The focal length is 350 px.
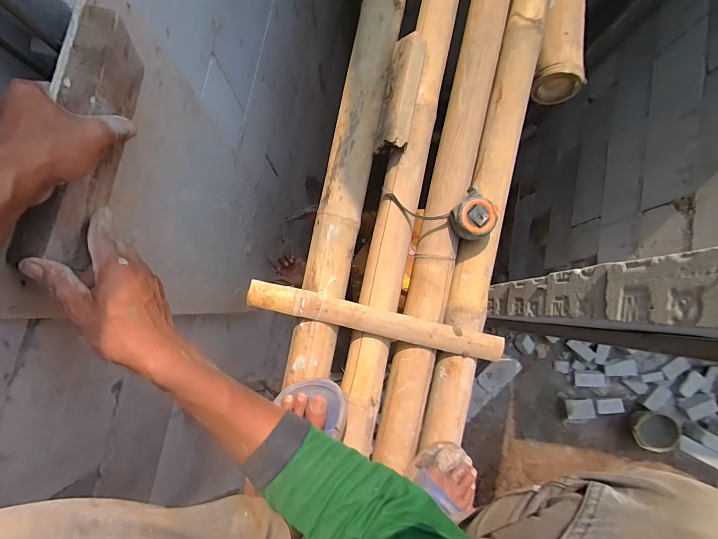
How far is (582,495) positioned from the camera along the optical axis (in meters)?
0.275

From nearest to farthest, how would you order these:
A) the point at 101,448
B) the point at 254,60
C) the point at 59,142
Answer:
the point at 59,142, the point at 101,448, the point at 254,60

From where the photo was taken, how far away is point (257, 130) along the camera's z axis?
2.923 ft

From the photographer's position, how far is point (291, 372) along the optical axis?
56.5 cm

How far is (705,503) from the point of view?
0.239m

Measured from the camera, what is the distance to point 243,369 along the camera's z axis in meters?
1.368

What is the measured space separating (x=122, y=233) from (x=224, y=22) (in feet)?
1.427

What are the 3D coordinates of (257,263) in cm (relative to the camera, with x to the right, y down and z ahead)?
(-31.3, -1.8, 107.9)

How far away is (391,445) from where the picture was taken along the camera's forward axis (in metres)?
0.581

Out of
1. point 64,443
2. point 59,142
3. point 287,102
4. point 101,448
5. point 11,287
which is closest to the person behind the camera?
point 59,142

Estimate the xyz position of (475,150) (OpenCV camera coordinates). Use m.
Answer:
(0.208, -0.213, 0.626)

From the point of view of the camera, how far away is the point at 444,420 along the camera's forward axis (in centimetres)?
59.2

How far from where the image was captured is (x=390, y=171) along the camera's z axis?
0.614 metres

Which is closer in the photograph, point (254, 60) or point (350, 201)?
point (350, 201)

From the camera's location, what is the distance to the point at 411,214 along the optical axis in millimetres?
602

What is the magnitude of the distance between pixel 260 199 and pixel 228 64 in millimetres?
381

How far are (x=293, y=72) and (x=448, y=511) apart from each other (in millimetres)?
1199

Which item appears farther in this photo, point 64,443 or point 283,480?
point 64,443

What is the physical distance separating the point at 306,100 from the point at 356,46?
0.814 m

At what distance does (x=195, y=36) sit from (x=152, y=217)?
298mm

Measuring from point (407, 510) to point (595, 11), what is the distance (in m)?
1.993

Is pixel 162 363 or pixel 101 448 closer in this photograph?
pixel 162 363

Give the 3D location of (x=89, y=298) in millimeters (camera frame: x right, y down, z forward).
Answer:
(-243, 26, 316)
